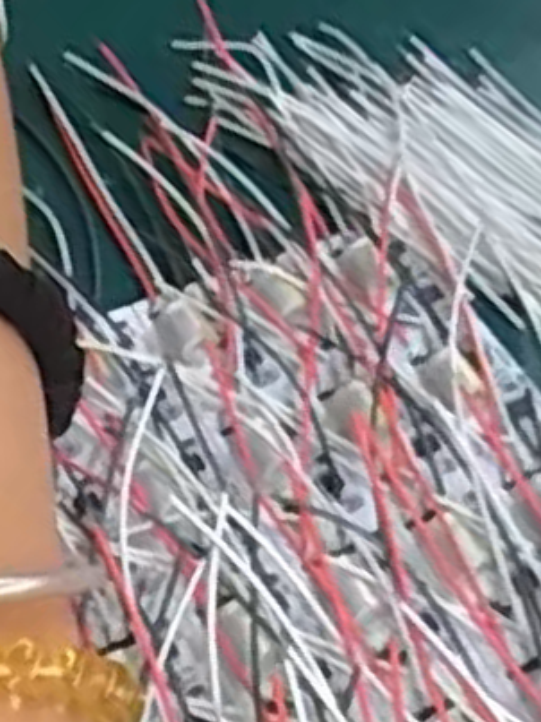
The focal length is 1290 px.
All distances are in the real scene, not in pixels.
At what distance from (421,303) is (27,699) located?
0.150m

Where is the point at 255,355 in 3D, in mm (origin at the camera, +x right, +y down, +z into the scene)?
(-3, -1, 273)

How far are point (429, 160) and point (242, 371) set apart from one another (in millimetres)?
80

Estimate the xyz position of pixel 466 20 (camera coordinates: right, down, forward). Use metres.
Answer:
(0.052, -0.090, 0.356)

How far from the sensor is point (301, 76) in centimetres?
33.7

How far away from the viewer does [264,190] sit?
0.302 metres

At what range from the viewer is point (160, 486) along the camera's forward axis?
0.247 m

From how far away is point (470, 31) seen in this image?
35.3 cm

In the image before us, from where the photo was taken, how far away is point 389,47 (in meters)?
0.342

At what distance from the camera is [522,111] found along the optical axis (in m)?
0.334

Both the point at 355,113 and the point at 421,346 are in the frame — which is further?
the point at 355,113

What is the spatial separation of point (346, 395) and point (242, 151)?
0.077m

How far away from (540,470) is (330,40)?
0.466 feet

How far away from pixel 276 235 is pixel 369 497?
0.070 m

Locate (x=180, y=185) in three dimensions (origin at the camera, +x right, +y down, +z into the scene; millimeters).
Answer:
(-21, -41, 303)

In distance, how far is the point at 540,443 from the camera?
0.876 ft

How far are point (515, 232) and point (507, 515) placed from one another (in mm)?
79

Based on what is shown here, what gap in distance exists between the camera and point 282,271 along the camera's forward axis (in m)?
0.284

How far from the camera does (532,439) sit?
26.7cm
